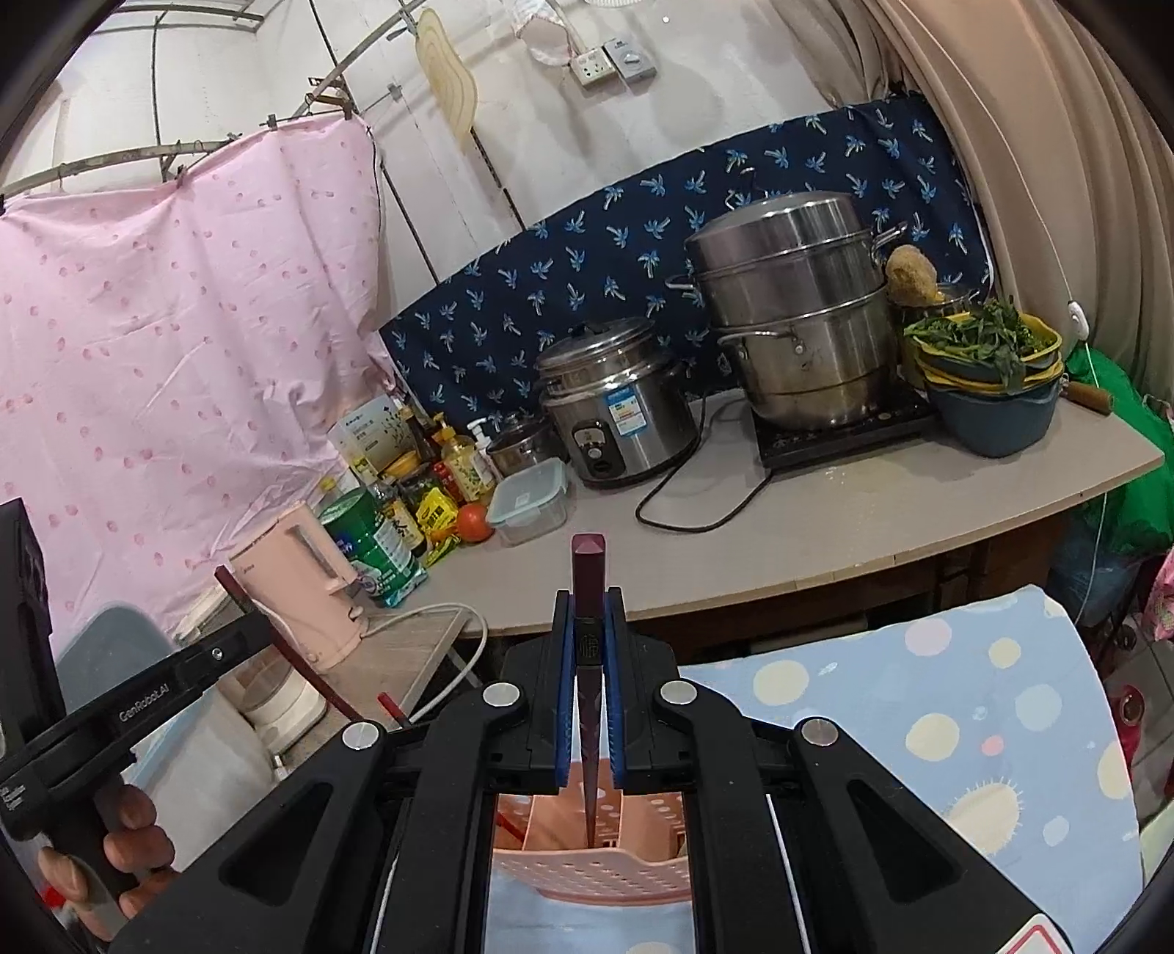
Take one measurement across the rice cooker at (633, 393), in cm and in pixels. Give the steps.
True span: about 24.2 cm
Edges: (558, 432), (681, 369)
Span in the image = sqrt((681 - 558)^2 + (432 - 369)^2) = 138 px
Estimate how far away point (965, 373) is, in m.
0.391
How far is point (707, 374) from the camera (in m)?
0.987
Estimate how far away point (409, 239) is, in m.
1.035
